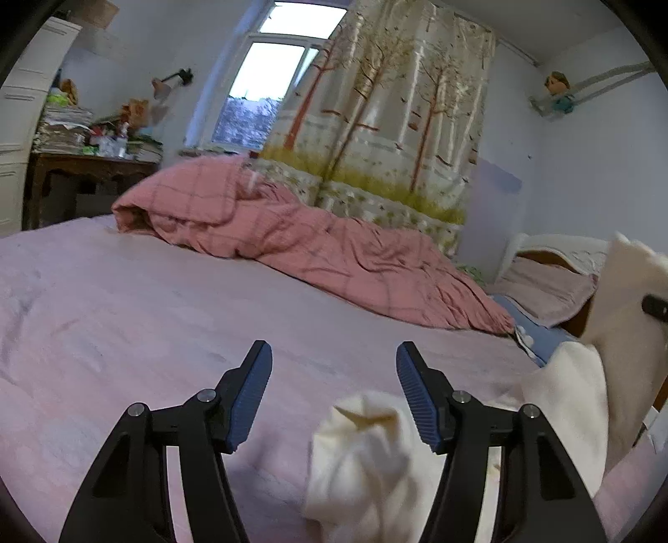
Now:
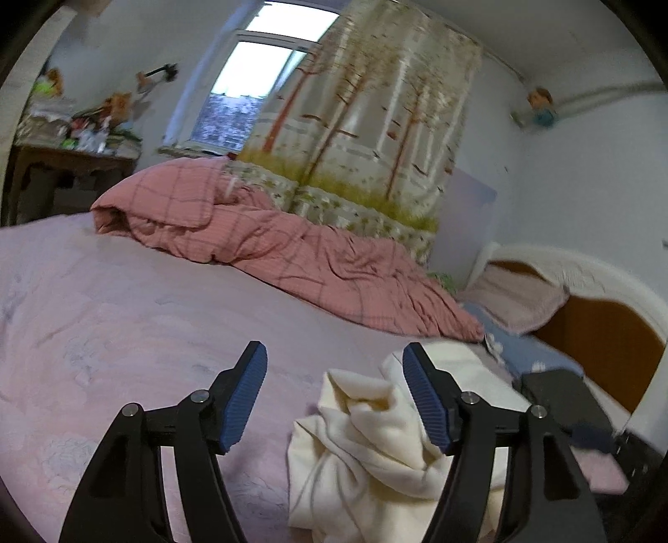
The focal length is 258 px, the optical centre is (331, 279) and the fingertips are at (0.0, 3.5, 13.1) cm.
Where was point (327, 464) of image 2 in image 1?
[349, 452]
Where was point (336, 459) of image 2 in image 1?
[357, 450]
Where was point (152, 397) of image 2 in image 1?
[163, 386]
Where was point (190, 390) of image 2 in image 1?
[197, 389]
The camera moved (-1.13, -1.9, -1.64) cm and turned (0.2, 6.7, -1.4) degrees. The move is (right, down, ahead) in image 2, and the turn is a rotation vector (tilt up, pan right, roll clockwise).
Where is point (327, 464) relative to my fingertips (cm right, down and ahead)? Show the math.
In image 1: (349, 452)
Lens distortion: too large to triangulate
Estimated depth ≈ 17.5 cm
Right of the camera ≈ -0.3 cm
Down from the camera ≈ 15.4 cm
From the fingertips = (right, down, depth) − fingertips = (-0.3, 15.4, 17.5) − (0.0, 3.5, 13.1) = (-0.3, 11.9, 4.4) cm
If I closed now, would that point be between the fingertips? no
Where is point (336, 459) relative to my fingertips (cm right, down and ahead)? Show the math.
In image 1: (357, 450)
Lens distortion: too large to triangulate
Estimated depth ≈ 17.7 cm
Right of the camera ≈ 0.4 cm
Down from the camera ≈ 15.1 cm
From the fingertips = (right, down, depth) − fingertips = (0.4, 15.1, 17.7) − (0.0, 3.5, 13.1) = (0.4, 11.6, 4.6) cm
If I closed now, would that point be between the fingertips? no
